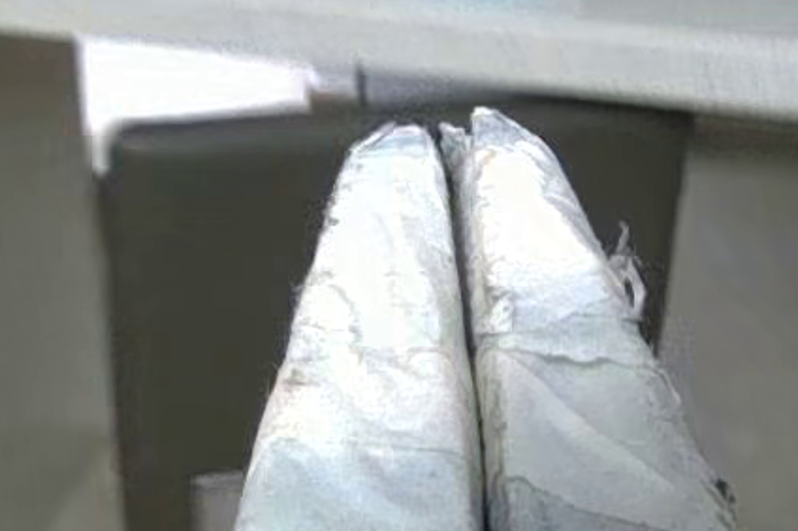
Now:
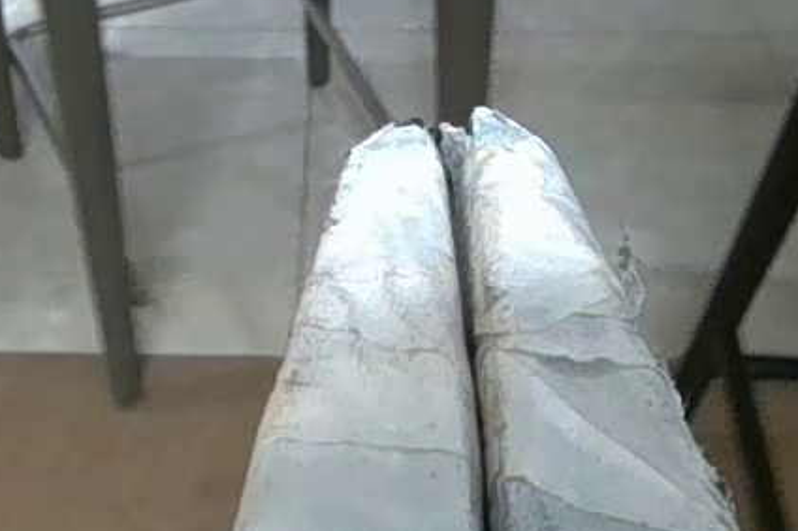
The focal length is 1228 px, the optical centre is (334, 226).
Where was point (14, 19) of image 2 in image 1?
hidden
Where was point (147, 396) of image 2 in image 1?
out of view
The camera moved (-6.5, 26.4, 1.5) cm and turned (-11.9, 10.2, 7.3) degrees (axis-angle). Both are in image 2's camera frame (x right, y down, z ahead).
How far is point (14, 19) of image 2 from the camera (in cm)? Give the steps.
Same point in image 1: hidden, so can't triangulate
Estimated depth ≈ 168.0 cm
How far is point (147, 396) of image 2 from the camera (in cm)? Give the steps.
Same point in image 1: out of view, so can't triangulate
Estimated depth ≈ 116.4 cm
